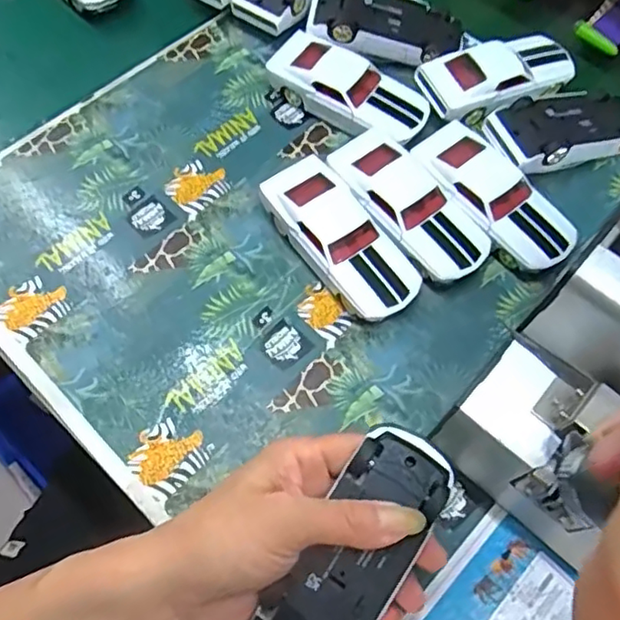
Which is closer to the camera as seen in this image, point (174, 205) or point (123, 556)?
point (123, 556)

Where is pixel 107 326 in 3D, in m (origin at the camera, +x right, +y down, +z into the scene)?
(-0.136, 0.011, 0.400)

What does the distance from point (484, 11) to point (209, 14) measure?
0.274 meters

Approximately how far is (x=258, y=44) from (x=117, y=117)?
0.445 ft

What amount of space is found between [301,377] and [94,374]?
13.4 centimetres

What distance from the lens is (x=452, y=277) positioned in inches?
15.82

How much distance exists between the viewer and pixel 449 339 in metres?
0.404

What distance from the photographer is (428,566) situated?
298 millimetres

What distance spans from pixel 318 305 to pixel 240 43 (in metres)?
0.254

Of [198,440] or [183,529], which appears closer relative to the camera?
[183,529]

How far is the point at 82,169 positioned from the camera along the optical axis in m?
0.453

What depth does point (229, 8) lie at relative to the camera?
50.5 cm

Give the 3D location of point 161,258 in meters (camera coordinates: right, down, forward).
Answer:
(-0.105, -0.036, 0.423)

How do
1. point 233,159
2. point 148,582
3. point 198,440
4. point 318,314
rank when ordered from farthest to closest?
point 233,159
point 318,314
point 198,440
point 148,582

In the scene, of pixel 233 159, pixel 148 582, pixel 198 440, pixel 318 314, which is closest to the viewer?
pixel 148 582

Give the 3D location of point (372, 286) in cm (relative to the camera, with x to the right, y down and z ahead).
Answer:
(4.2, -1.6, 39.6)

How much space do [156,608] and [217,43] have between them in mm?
434

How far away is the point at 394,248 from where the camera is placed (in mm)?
402

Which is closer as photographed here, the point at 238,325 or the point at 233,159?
the point at 238,325

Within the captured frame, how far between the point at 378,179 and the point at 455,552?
9.66 inches

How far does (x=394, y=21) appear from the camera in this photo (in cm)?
47.6

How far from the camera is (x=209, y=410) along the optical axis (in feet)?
1.233

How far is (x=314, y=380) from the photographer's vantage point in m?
0.387
